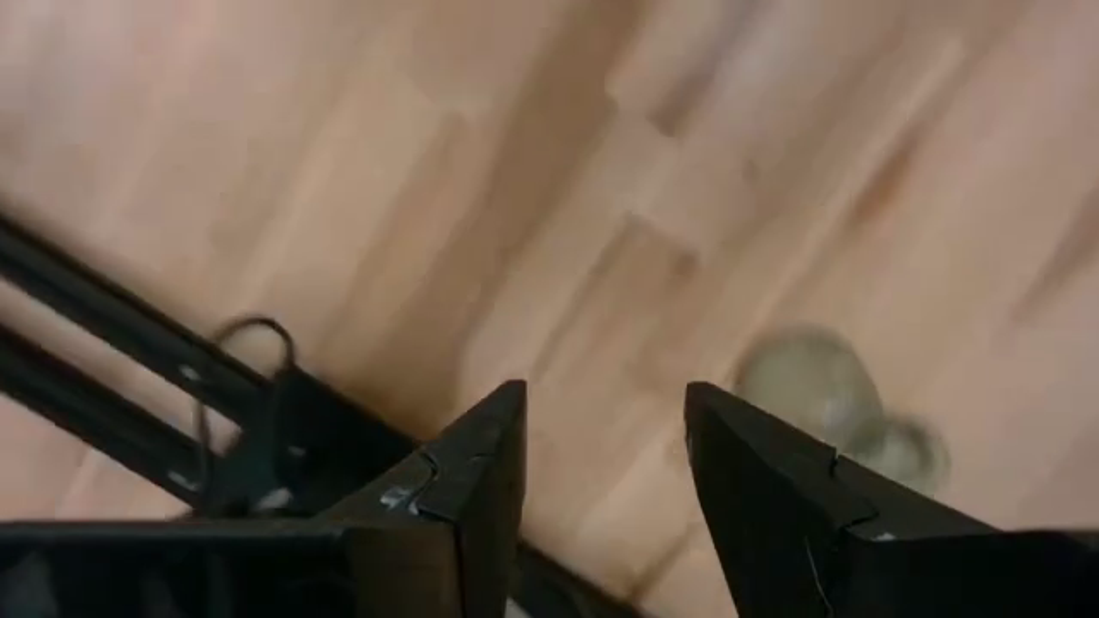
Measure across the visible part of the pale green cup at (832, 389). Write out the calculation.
True size: about 12.6 cm
Edges: (752, 345), (944, 452)
Apparent size = sqrt((944 - 752)^2 + (452 - 345)^2) = 220 px
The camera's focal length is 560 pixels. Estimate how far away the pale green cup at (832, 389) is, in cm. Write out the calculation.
Distance = focal length * true size / apparent size = 560 * 12.6 / 220 = 32.1 cm
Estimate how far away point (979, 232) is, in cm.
28.4
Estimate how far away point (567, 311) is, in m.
0.301
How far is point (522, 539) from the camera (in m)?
0.324
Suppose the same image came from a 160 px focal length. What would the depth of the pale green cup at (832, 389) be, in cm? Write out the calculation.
Distance = focal length * true size / apparent size = 160 * 12.6 / 220 = 9.2 cm
